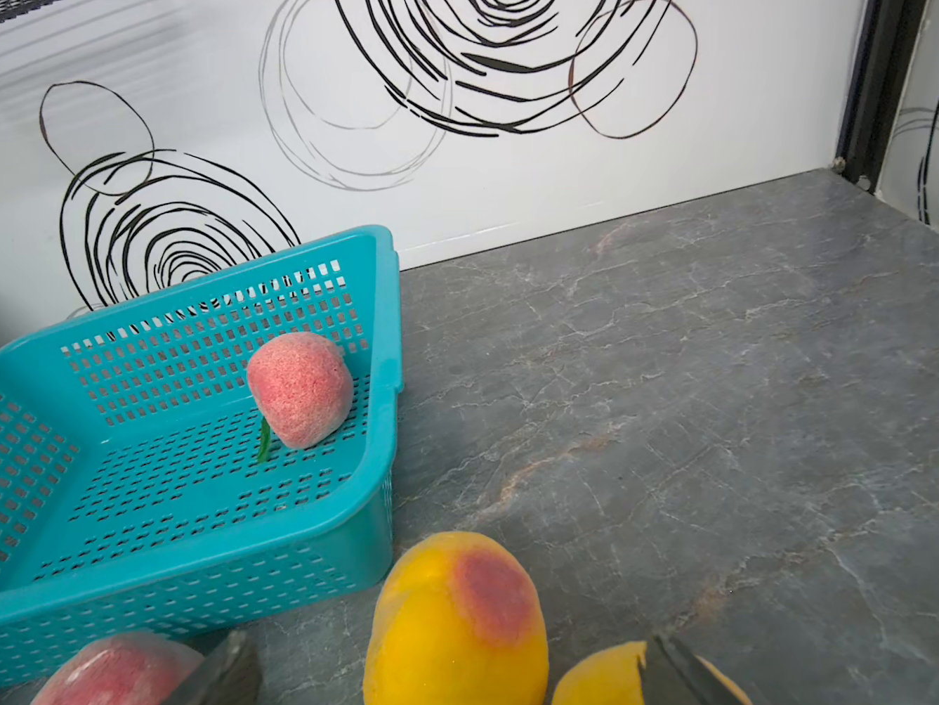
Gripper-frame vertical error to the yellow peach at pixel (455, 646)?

down: 7.5 centimetres

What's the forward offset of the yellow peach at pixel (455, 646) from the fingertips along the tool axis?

3.9 centimetres

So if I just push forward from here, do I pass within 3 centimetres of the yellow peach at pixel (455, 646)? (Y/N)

N

